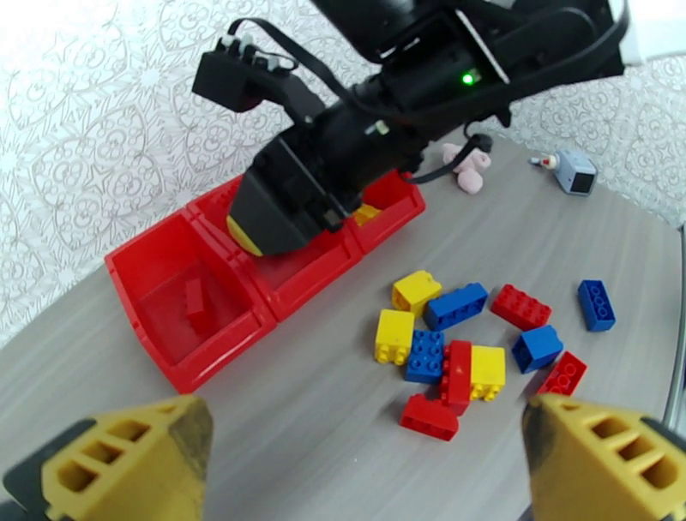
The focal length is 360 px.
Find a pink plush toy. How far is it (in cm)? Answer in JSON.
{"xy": [470, 170], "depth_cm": 52.7}
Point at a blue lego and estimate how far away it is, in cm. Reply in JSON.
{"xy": [539, 346], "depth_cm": 30.1}
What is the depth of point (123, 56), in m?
0.337
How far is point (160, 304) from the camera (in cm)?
37.6
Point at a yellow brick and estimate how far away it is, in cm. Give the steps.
Location: (396, 324)
Endpoints: (391, 360), (397, 311)
Size in the image = sqrt((397 - 391)^2 + (360 - 311)^2) = 49 px
True size ≈ 4.7 cm
Distance = focal length * true size / size in the image = 360 * 4.7 / 49 = 34.5 cm
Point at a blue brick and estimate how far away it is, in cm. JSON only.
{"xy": [594, 299], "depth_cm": 34.9}
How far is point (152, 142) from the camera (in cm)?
44.1
